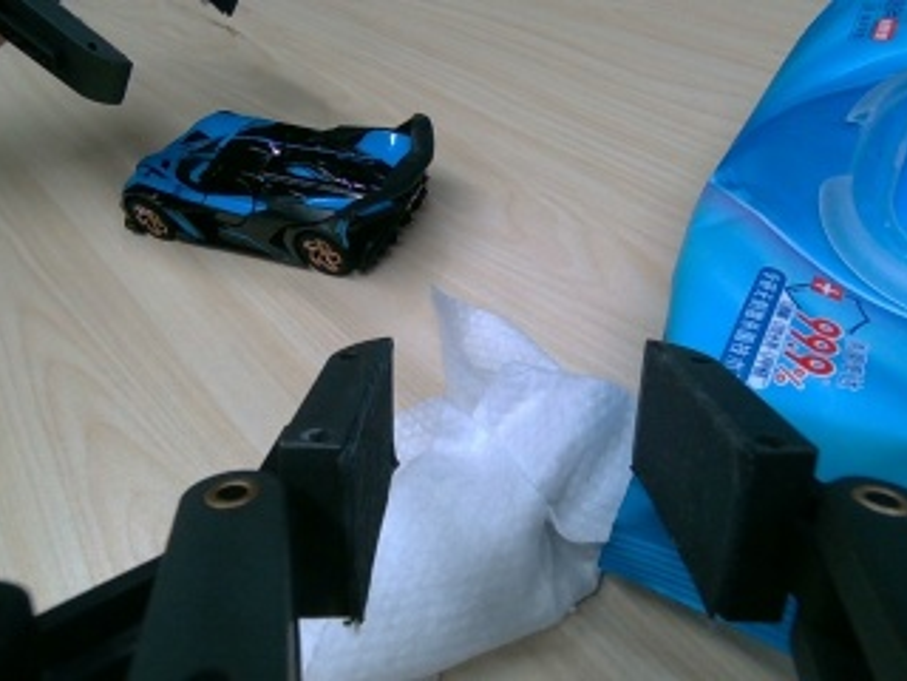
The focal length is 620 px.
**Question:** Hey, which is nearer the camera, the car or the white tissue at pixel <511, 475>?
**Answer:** The white tissue is nearer.

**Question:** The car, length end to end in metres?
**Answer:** 0.129 metres.

